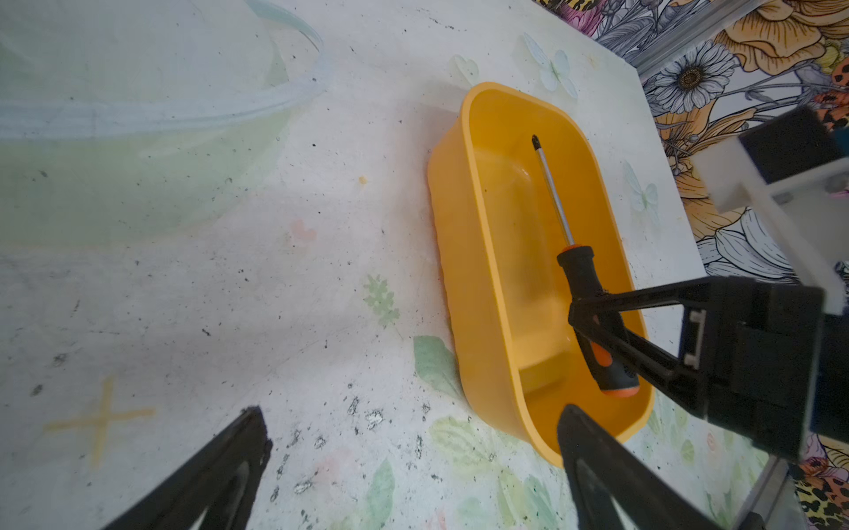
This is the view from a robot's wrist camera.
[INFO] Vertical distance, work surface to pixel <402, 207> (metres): 0.000
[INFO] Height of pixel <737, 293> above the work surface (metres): 0.146
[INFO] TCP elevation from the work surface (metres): 0.098
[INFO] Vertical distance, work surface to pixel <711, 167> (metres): 0.150
